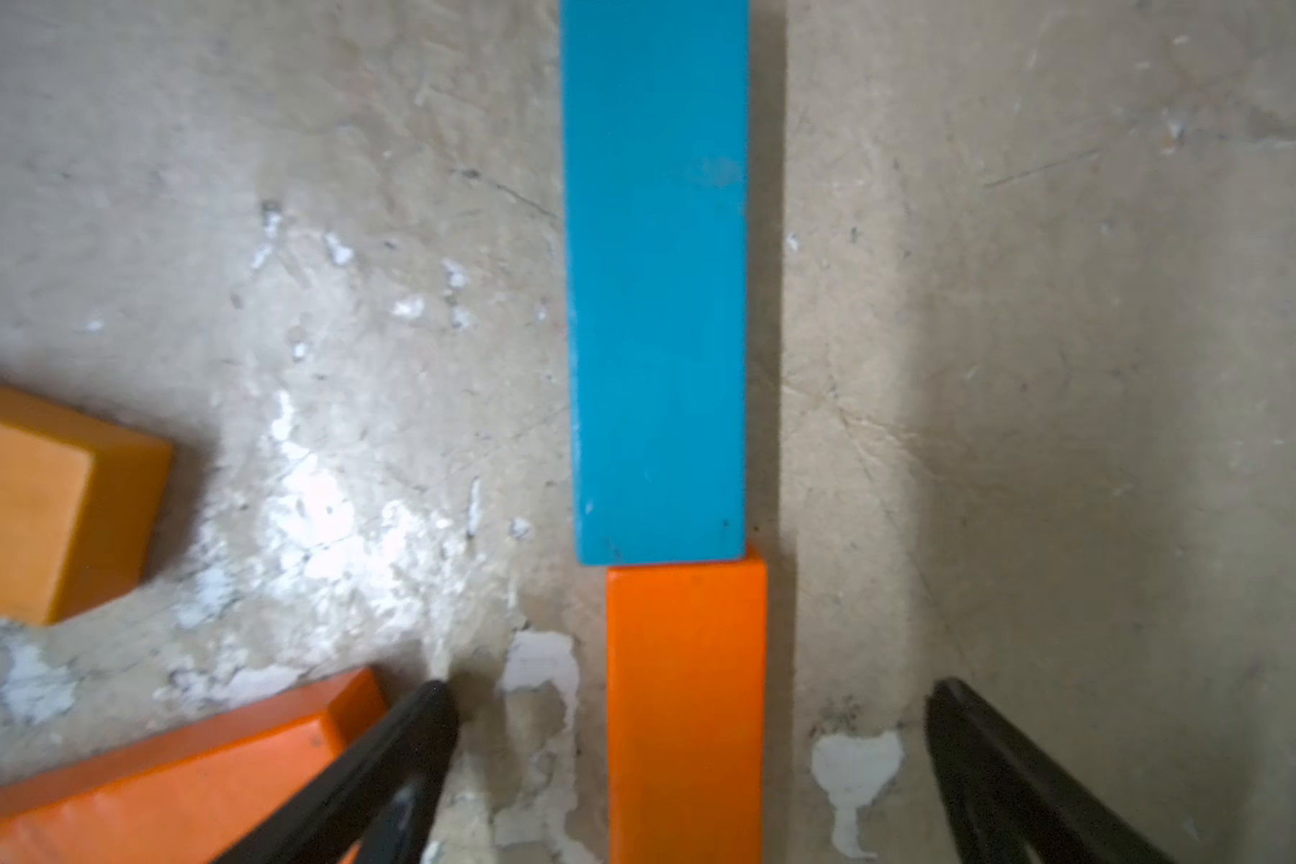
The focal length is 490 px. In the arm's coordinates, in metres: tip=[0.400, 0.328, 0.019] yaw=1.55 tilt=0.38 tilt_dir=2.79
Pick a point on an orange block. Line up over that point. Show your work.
Orange block: at (684, 613)
Spot straight below the gripper: (690, 706)
Offset right in the image ≈ -0.002 m
Offset up in the image ≈ 0.022 m
Image right, in the arm's axes = (cos(yaw), sin(yaw)) = (cos(1.55), sin(1.55)) = (0.021, 1.000)
Image up, in the arm's axes = (-sin(yaw), cos(yaw)) = (-1.000, 0.021)
Move = offset right × image right + offset up × image up = -0.002 × (0.021, 1.000) + 0.022 × (-1.000, 0.021) = (-0.022, -0.002) m
New position = tip + move = (0.400, 0.328) + (-0.022, -0.002) = (0.378, 0.326) m
Length of the move = √((-0.022)² + (-0.002)²) = 0.022 m
Lined up to begin with (within 0.02 m)? 0.022 ≥ 0.02, so no
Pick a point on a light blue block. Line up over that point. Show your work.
Light blue block: at (655, 58)
Spot straight below the gripper: (690, 706)
Offset right in the image ≈ -0.008 m
Offset up in the image ≈ 0.106 m
Image right, in the arm's axes = (cos(yaw), sin(yaw)) = (cos(1.55), sin(1.55)) = (0.021, 1.000)
Image up, in the arm's axes = (-sin(yaw), cos(yaw)) = (-1.000, 0.021)
Move = offset right × image right + offset up × image up = -0.008 × (0.021, 1.000) + 0.106 × (-1.000, 0.021) = (-0.106, -0.006) m
New position = tip + move = (0.400, 0.328) + (-0.106, -0.006) = (0.294, 0.322) m
Length of the move = √((-0.106)² + (-0.006)²) = 0.106 m
Lined up to begin with (within 0.02 m)? 0.106 ≥ 0.02, so no
